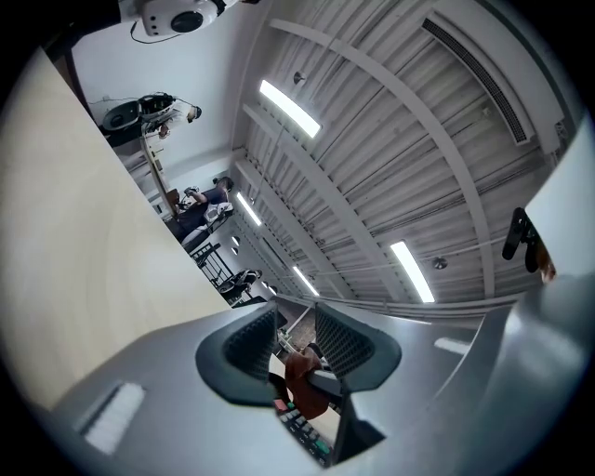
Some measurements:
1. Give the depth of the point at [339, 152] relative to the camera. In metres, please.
1.98 m
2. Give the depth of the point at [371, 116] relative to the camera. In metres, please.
1.36 m
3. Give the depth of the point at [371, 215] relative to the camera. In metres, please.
2.22 m
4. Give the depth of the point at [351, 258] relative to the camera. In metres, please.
3.17 m
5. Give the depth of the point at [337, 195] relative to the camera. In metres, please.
2.37 m
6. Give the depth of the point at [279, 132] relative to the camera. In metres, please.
2.29 m
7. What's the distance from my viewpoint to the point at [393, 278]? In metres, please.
2.39 m
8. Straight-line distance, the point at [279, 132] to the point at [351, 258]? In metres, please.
3.13 m
